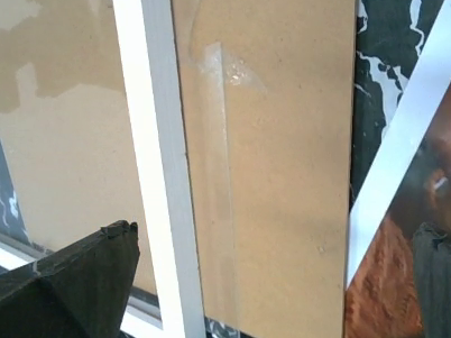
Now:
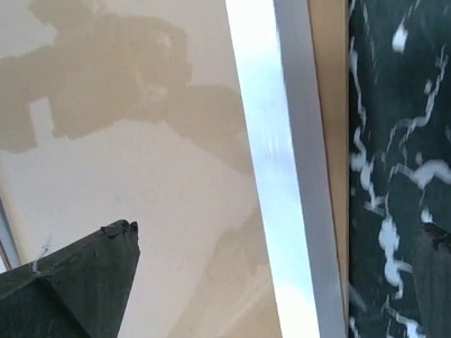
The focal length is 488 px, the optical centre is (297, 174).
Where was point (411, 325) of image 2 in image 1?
[374, 60]
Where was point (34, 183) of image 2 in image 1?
out of view
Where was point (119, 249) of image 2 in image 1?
on the gripper
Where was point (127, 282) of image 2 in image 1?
on the gripper
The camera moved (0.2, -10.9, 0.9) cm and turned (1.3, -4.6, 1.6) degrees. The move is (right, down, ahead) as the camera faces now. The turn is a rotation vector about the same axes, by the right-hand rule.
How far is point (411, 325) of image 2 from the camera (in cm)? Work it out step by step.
In image 1: (374, 60)
Lens distortion: small
Without the rotation = (374, 60) rotated by (-1.3, 4.6, -1.6) degrees = (411, 67)
Disparity in y = 67 - 325 = -258 px
Pixels from centre = 67 - 174 = -107 px
Depth = (focal length * move down - pixels from centre * move ahead) / disparity = (488 * (-10.9) - (-107) * 0.9) / (-258) = (-5319.2 - (-96.3)) / (-258) = -5222.9 / (-258) = 20.2 cm
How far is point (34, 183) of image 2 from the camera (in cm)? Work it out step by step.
In image 1: out of view, so can't triangulate
Depth by eye ≈ 33.7 cm
